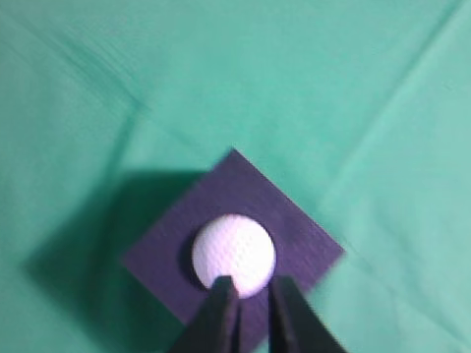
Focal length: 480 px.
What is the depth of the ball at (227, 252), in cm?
23.7
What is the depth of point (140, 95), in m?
0.339
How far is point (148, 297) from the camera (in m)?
0.315
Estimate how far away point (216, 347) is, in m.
0.082
